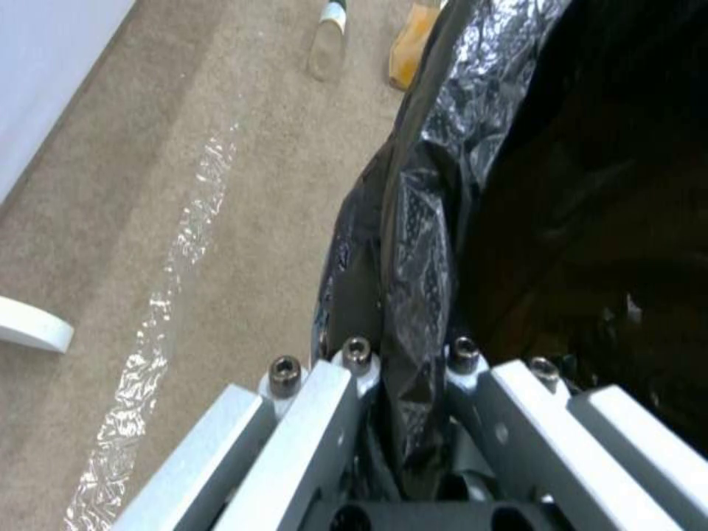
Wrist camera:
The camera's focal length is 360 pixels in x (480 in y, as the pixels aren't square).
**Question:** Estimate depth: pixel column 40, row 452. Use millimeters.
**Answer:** 402 millimeters.

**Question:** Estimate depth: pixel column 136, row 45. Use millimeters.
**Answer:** 637 millimeters.

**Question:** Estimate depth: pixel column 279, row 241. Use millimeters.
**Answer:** 574 millimeters.

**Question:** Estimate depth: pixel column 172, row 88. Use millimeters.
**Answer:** 624 millimeters.

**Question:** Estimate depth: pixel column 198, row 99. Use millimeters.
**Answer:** 628 millimeters.

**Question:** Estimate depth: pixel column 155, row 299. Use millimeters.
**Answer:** 493 millimeters.

